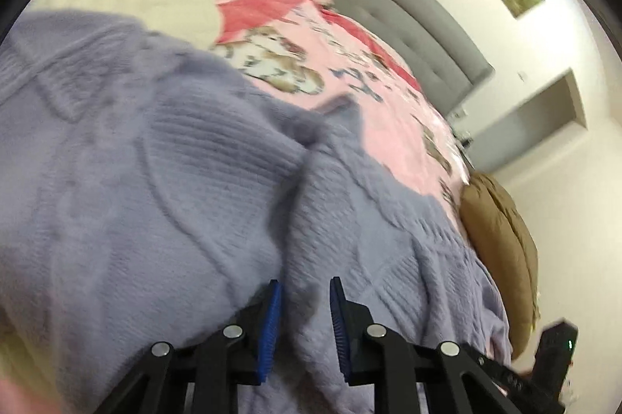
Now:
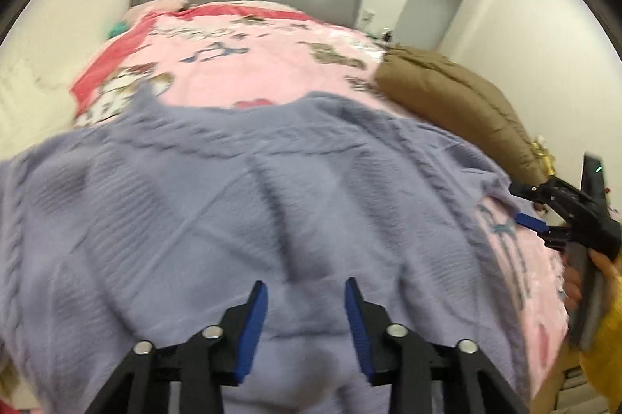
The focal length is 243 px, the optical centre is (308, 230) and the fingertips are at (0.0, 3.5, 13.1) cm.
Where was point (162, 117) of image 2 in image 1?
[367, 158]
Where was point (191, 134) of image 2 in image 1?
[384, 192]
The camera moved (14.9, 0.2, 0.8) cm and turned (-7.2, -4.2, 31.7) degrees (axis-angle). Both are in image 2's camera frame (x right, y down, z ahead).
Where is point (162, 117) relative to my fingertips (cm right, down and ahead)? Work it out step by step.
In image 1: (367, 158)
Lens distortion: too large to triangulate
Estimated depth: about 17.6 cm
Right of the camera: about -13.5 cm
Down from the camera: about -10.4 cm
From the fingertips = (right, down, depth) - fingertips = (-13.5, -10.4, 17.6) - (0.0, 3.5, 13.1) = (-13.5, -13.9, 4.5) cm
Between the fingers? no
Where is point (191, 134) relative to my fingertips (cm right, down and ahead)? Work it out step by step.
In image 1: (384, 192)
Lens distortion: too large to triangulate
Estimated depth: about 19.6 cm
Right of the camera: about -11.0 cm
Down from the camera: about -9.1 cm
From the fingertips = (right, down, depth) - fingertips = (-11.0, -9.1, 19.6) - (0.0, 3.5, 13.1) = (-11.0, -12.6, 6.5) cm
Between the fingers? no
